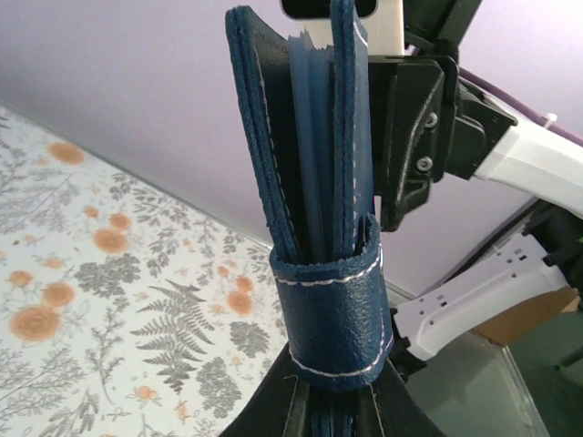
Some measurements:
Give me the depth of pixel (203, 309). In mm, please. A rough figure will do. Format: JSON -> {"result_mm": 549}
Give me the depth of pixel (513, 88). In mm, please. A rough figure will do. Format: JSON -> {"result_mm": 592}
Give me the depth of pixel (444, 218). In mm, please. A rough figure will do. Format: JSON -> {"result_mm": 770}
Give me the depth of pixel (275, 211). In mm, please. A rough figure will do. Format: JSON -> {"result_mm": 68}
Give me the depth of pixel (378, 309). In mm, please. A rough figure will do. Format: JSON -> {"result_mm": 72}
